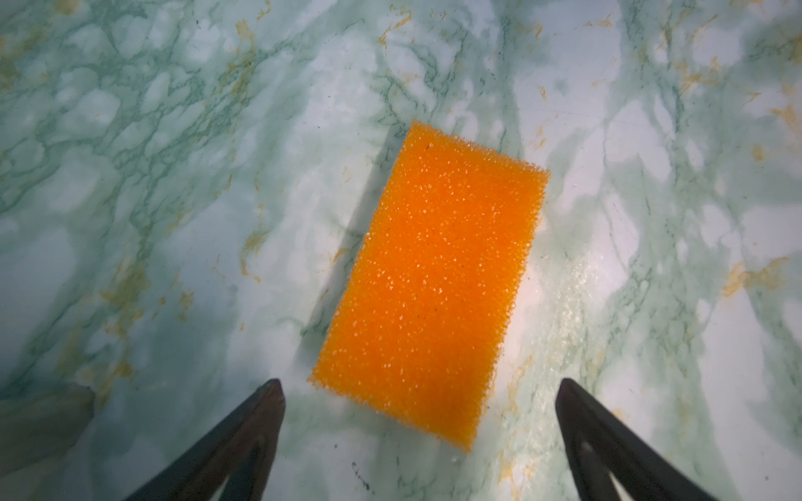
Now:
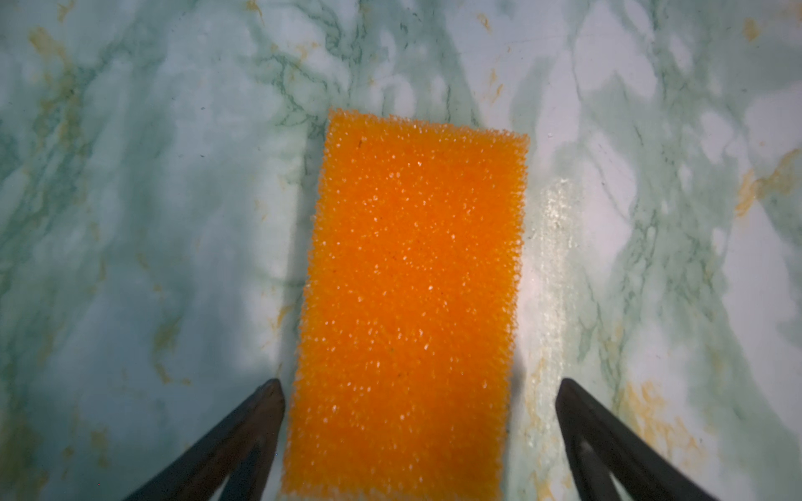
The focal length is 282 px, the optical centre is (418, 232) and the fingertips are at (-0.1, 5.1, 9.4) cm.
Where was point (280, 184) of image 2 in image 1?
[365, 161]
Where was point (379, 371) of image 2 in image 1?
[403, 309]
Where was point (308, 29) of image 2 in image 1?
[415, 65]
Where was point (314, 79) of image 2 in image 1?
[409, 98]
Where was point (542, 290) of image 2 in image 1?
[542, 301]
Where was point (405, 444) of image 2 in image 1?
[410, 371]
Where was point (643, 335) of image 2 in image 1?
[621, 367]
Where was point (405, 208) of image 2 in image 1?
[449, 199]
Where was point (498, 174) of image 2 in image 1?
[522, 193]
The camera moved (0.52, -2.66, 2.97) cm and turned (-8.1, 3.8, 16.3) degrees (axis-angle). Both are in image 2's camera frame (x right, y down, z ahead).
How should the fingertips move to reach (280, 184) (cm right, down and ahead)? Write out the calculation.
Match in image 1: (365, 161)
Lens distortion: small
With the camera's turn undone = (365, 161) rotated by (8.1, -3.8, -16.3) degrees = (318, 138)
Parallax in y = 138 - 184 = -46 px
Pixels from centre = 138 - 232 = -94 px
Depth = (focal length * move down - pixels from centre * move ahead) / parallax = (282 * (-2.66) - (-94) * 2.97) / (-46) = (-750.12 - (-279.18)) / (-46) = -470.94 / (-46) = 10.2 cm
Right of the camera = (x - centre x) * depth / focal length = (280 - 418) * 10.2 / 282 = -5.0 cm
Down from the camera = (y - centre y) * depth / focal length = (184 - 232) * 10.2 / 282 = -1.7 cm
From the fingertips = (right, down, depth) - fingertips = (-5.0, -1.7, 10.2) - (-0.1, 5.1, 9.4) = (-4.9, -6.8, 0.8) cm
Between the fingers? no
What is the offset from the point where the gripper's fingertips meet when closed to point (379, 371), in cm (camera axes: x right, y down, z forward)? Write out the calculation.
Match in image 1: (403, 309)
Lens distortion: small
With the camera's turn undone = (403, 309) rotated by (8.1, -3.8, -16.3) degrees = (401, 272)
Parallax in y = 272 - 371 = -99 px
Pixels from centre = 272 - 232 = 40 px
Depth = (focal length * move down - pixels from centre * move ahead) / parallax = (282 * (-2.66) - 40 * 2.97) / (-99) = (-750.12 - 118.8) / (-99) = -868.92 / (-99) = 8.8 cm
Right of the camera ~ -1.2 cm
Down from the camera ~ 4.1 cm
From the fingertips = (right, down, depth) - fingertips = (-1.2, 4.1, 8.8) - (-0.1, 5.1, 9.4) = (-1.1, -1.0, -0.6) cm
Between the fingers? maybe
